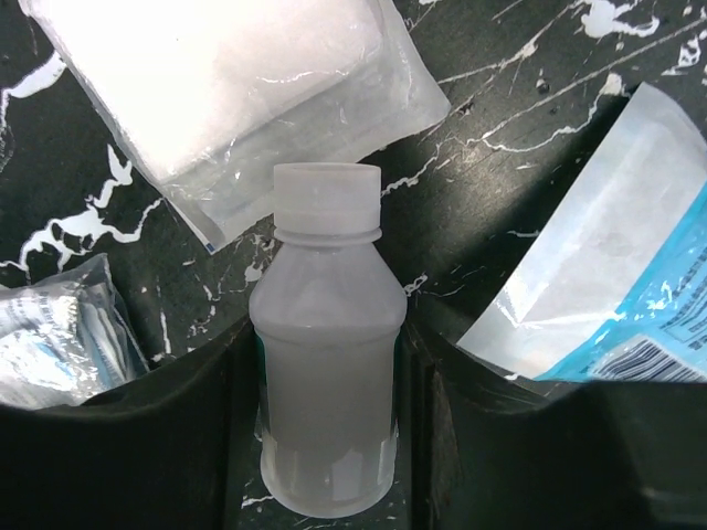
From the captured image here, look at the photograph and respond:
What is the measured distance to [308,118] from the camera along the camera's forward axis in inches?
5.09

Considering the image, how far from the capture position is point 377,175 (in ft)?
0.37

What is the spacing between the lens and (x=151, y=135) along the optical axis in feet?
0.41

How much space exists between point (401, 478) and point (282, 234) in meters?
0.12

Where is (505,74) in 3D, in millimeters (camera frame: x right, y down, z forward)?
(44, -57, 126)

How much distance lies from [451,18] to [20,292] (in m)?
0.16

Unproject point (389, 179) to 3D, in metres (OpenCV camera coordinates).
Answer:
(0.011, -0.029, 0.139)

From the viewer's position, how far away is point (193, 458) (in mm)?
74

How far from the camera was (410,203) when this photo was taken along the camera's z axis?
0.461 ft

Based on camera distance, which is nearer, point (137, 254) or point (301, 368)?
point (301, 368)

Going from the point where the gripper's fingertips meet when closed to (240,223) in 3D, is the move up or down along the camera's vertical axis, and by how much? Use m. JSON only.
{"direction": "up", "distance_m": 0.032}

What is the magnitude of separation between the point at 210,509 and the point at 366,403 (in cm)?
4.7

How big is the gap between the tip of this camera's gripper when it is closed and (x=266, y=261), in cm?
3.0

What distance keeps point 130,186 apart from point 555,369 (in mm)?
148

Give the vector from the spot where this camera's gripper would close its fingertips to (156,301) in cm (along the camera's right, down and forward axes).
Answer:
(-6.6, -0.5, 1.2)

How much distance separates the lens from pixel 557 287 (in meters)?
0.12

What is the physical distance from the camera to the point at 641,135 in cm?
11.5

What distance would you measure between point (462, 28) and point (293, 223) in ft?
0.25

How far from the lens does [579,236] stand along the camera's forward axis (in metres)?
0.11

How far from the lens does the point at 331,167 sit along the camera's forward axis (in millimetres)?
118

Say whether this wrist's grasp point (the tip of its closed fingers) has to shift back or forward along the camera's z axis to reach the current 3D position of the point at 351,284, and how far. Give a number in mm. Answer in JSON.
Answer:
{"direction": "back", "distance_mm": 37}

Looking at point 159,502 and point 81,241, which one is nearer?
point 159,502

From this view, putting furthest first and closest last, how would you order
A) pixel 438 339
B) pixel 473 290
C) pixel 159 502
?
1. pixel 473 290
2. pixel 438 339
3. pixel 159 502

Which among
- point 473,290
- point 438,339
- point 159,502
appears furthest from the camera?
point 473,290

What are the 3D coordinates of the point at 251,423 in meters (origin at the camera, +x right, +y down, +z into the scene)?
(-0.028, 0.042, 0.118)

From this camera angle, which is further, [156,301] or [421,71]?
[156,301]

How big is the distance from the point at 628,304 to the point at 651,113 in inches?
2.08
